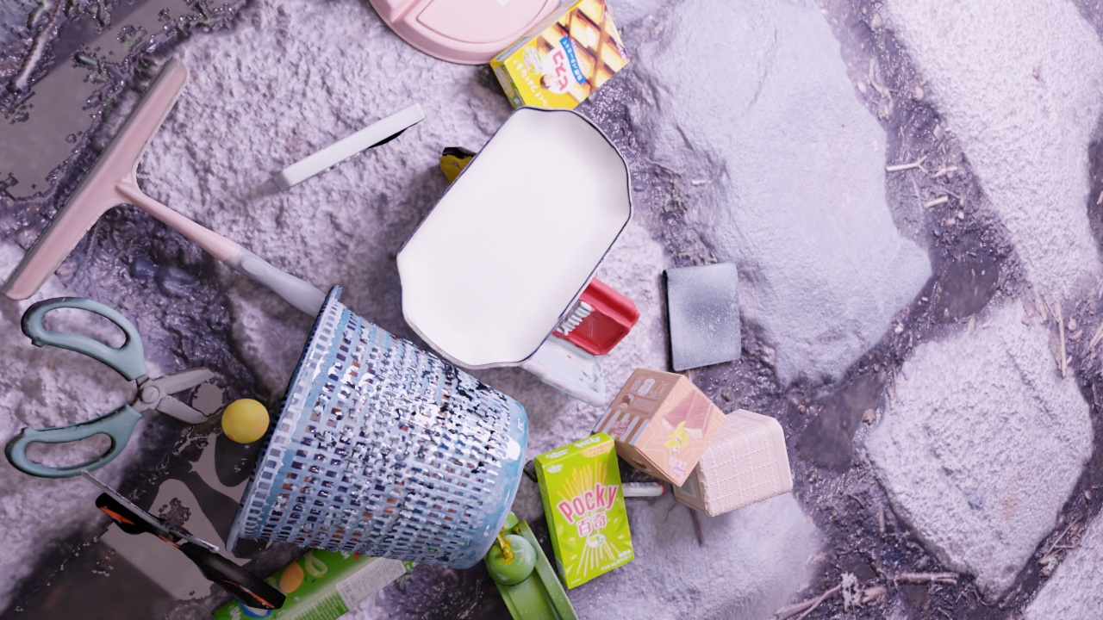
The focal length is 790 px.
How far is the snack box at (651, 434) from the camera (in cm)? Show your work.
Opposite edges: (616, 394), (703, 453)
Actual size parallel to the image plane: about 11.5 cm
Size in pixels = sqrt((703 - 616)^2 + (453 - 394)^2) = 105 px
Depth = focal length * actual size / size in pixels = 790 * 11.5 / 105 = 86.5 cm
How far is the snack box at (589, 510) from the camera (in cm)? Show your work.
Opposite edges: (572, 443), (601, 574)
Actual size parallel to the image plane: about 14.6 cm
Size in pixels = sqrt((601 - 572)^2 + (574 - 443)^2) = 134 px
Depth = focal length * actual size / size in pixels = 790 * 14.6 / 134 = 86.1 cm
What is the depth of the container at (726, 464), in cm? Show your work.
Opposite edges: (673, 485), (792, 485)
Actual size parallel to the image plane: about 13.7 cm
Size in pixels = 792 - 673 = 119 px
Depth = focal length * actual size / size in pixels = 790 * 13.7 / 119 = 90.9 cm
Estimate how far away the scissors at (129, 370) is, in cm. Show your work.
Opposite edges: (5, 454), (213, 375)
Actual size parallel to the image plane: about 18.9 cm
Size in pixels = sqrt((213 - 5)^2 + (454 - 375)^2) = 222 px
Depth = focal length * actual size / size in pixels = 790 * 18.9 / 222 = 67.3 cm
